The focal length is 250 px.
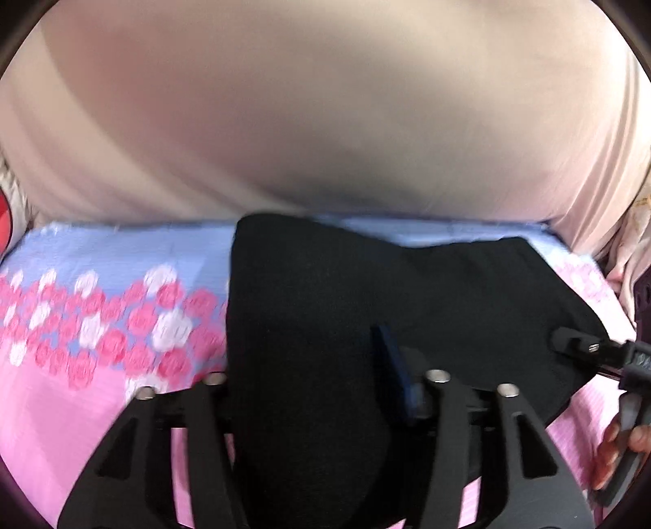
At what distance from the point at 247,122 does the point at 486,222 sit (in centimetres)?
35.5

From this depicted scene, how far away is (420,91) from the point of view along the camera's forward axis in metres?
0.14

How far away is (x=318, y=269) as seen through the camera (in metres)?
0.15

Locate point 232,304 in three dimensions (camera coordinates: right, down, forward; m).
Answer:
(-0.049, 0.022, 0.125)

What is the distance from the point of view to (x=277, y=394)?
9.2 cm

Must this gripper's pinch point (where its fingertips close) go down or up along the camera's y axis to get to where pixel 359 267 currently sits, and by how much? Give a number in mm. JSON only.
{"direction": "up", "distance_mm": 33}

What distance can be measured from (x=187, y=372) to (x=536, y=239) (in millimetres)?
520

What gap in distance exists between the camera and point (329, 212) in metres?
0.28

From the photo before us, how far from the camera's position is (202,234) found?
0.26 metres

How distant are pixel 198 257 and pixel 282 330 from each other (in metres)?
0.16

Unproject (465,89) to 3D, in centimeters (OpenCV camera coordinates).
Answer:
(10.8, -13.3, 13.4)

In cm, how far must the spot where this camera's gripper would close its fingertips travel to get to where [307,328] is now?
1.4

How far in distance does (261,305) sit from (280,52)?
6.07 inches

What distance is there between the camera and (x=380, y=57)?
11.8 centimetres

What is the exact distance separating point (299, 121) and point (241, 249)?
102mm

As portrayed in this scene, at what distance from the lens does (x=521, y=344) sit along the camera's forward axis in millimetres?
118

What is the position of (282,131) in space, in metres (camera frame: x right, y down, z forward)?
(-0.032, -0.102, 0.171)

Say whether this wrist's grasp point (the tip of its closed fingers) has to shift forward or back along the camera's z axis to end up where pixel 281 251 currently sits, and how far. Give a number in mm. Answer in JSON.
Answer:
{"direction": "forward", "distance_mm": 23}

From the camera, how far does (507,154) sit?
18.6 cm

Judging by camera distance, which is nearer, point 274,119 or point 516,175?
point 274,119

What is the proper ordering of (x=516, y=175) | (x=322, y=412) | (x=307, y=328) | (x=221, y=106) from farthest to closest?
(x=516, y=175)
(x=221, y=106)
(x=307, y=328)
(x=322, y=412)

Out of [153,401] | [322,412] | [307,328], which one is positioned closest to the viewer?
[153,401]

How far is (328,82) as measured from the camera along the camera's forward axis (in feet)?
0.44

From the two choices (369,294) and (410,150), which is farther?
(410,150)

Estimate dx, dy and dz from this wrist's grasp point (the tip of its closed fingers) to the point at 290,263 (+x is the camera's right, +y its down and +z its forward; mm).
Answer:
(-20, -35, 17)

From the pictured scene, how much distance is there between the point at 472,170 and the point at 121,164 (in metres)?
0.36

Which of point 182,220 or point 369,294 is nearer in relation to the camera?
point 369,294
